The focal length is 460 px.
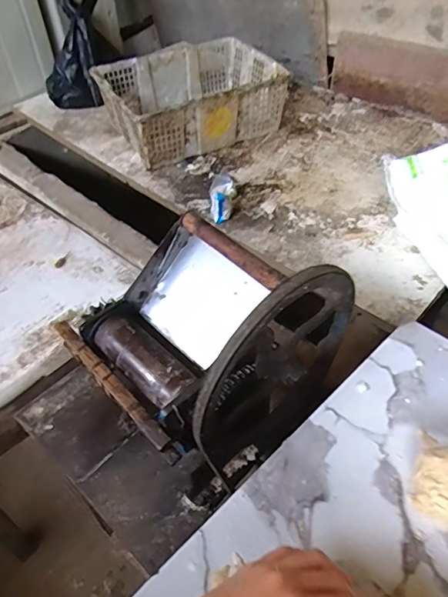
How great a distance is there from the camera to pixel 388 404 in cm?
50.1

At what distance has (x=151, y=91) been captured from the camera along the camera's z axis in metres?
1.404

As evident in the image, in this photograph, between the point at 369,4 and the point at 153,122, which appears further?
the point at 369,4

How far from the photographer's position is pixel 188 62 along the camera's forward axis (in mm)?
1392

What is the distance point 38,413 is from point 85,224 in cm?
53.8

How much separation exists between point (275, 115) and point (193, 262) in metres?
0.885

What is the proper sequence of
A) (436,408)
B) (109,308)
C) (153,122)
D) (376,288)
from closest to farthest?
(436,408)
(109,308)
(376,288)
(153,122)

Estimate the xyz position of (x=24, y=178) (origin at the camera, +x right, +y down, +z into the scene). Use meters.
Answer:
(-0.567, -0.340, 1.304)

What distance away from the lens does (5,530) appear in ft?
3.835

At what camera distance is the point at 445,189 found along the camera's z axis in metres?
0.931

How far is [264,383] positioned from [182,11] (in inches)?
66.25

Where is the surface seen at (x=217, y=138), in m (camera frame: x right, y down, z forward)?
(-0.018, -0.446, 1.277)

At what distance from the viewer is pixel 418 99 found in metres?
1.397

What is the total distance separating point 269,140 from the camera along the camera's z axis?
52.42 inches

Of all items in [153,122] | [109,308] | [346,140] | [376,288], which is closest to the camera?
[109,308]

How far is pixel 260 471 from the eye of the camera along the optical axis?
1.497 feet

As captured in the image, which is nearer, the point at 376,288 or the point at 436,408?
the point at 436,408

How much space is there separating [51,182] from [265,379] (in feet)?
3.287

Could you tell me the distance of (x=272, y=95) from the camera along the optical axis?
1.273m

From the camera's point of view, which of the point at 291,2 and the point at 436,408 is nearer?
the point at 436,408

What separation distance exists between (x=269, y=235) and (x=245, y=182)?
0.728ft

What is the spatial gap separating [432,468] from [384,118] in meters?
1.228

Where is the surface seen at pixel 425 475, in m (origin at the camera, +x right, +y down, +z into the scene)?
(0.184, 0.162, 0.420)
